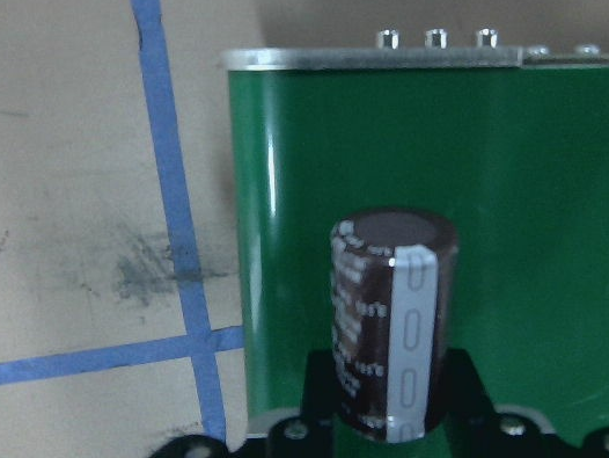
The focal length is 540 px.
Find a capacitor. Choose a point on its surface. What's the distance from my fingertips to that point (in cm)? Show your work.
Where the fingertips would meet: pixel (386, 383), depth ≈ 16.0 cm
Capacitor: pixel (394, 255), depth ≈ 12.1 cm
Ahead = object depth - fingertip depth = 12.1 - 16.0 = -3.9 cm
Right of the fingertips ≈ -0.1 cm
Down from the fingertips ≈ -4.3 cm
Straight-line distance = √(ahead² + right² + down²) = √((-3.9)² + (-0.1)² + (-4.3)²) = 5.8 cm
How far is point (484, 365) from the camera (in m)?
0.167
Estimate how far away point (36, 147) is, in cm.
20.5
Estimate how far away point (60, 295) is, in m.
0.218
